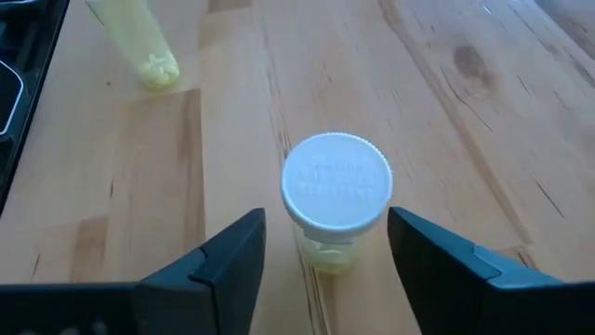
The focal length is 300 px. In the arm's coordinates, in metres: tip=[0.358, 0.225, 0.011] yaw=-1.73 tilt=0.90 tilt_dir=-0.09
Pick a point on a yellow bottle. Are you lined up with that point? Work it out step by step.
Yellow bottle: at (336, 201)
Where the gripper would land, going straight down: (333, 219)
Offset right in the image ~ 0.000 m
Offset up in the image ~ -0.012 m (measured in the arm's xy plane; from this camera angle, the point appears above the landing spot)
Image right, in the arm's axes = (cos(yaw), sin(yaw)) = (cos(-1.73), sin(-1.73)) = (-0.159, -0.987)
Image up, in the arm's axes = (-sin(yaw), cos(yaw)) = (0.987, -0.159)
Move = offset right * image right + offset up * image up = 0.000 * (-0.159, -0.987) + (-0.012) * (0.987, -0.159) = (-0.012, 0.002) m
Target = tip + move = (0.358, 0.225) + (-0.012, 0.002) = (0.346, 0.227) m
Distance to move = sqrt((-0.012)**2 + 0.002**2) = 0.012 m
Lined up (within 0.02 m)? 0.012 < 0.02, so yes
